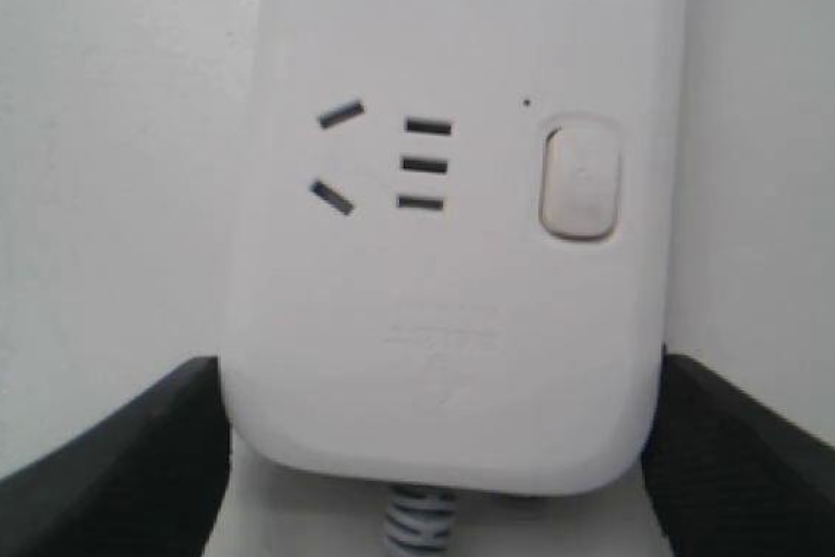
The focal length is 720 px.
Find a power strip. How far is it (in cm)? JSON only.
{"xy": [446, 300], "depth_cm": 11.0}
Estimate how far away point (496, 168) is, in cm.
11.3
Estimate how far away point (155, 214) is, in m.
0.142
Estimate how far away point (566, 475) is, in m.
0.109
